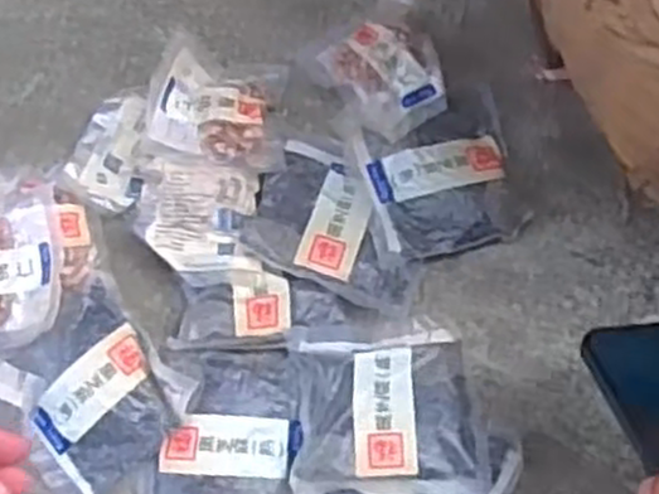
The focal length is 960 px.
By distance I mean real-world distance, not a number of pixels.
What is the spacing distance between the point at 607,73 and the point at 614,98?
0.062 feet

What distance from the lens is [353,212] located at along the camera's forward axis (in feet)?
2.506

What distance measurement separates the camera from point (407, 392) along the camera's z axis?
711mm

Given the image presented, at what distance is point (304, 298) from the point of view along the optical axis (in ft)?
2.418

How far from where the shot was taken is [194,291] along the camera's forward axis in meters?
0.742

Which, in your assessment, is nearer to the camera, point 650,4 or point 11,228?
point 650,4

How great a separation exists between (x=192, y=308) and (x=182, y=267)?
32 mm

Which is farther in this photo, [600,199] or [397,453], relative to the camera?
[600,199]

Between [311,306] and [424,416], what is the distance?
117 mm

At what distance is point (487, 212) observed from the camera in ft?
2.522

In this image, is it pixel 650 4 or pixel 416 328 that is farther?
pixel 416 328

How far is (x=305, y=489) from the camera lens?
705mm

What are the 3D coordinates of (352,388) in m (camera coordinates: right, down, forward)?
(0.016, 0.104, 0.708)

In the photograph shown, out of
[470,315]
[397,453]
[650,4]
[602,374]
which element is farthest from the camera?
[470,315]

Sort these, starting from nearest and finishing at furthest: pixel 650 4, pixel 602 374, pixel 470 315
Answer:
1. pixel 650 4
2. pixel 602 374
3. pixel 470 315

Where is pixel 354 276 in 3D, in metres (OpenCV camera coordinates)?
(0.019, 0.023, 0.743)

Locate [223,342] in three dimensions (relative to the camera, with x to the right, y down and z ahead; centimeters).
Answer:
(-8.0, 7.2, 72.3)

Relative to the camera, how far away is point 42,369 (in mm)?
723

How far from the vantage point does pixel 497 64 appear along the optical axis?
0.829 metres

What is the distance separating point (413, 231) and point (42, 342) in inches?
11.90

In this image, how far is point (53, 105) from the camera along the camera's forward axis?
810mm

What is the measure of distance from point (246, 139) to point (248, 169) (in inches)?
1.00

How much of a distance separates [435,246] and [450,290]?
4.1 centimetres
